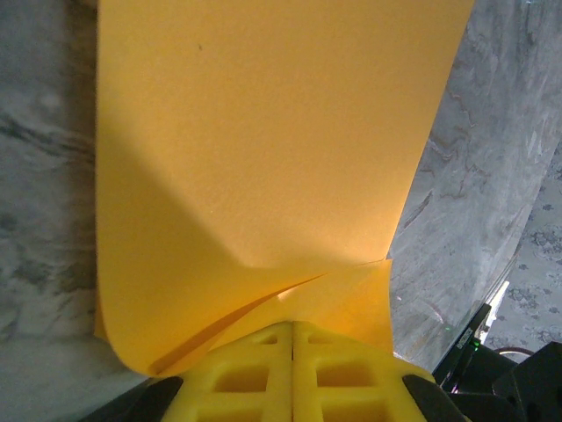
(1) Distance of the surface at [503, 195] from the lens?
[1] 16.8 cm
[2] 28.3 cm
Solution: [2]
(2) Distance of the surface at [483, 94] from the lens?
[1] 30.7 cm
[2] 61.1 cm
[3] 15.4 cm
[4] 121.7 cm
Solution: [3]
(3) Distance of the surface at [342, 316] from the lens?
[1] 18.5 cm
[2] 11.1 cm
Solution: [2]
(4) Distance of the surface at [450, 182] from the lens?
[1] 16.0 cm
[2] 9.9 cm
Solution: [1]
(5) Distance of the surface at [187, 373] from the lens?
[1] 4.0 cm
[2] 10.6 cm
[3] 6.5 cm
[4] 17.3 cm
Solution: [3]
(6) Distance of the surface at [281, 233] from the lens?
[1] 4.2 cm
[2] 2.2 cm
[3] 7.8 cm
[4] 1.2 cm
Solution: [3]
